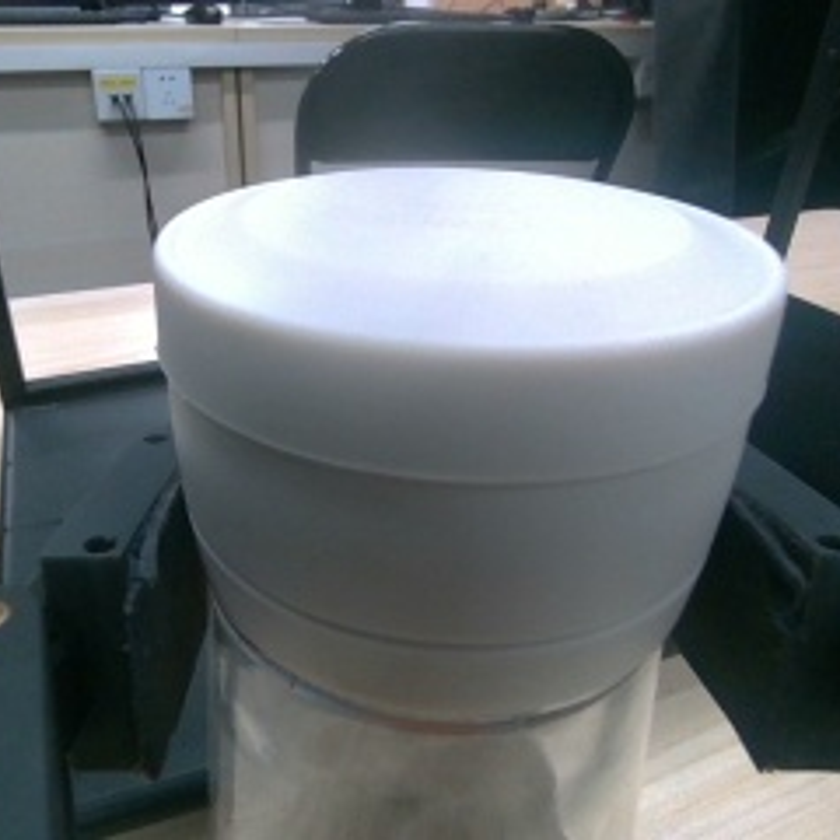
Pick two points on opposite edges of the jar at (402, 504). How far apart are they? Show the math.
Actual size ≈ 5.1 cm
Opposite edges: (187, 504), (722, 504)
Size in pixels = 722 − 187 = 535 px
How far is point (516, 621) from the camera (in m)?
0.066
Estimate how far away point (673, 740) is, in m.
0.228
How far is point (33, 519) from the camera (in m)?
0.278
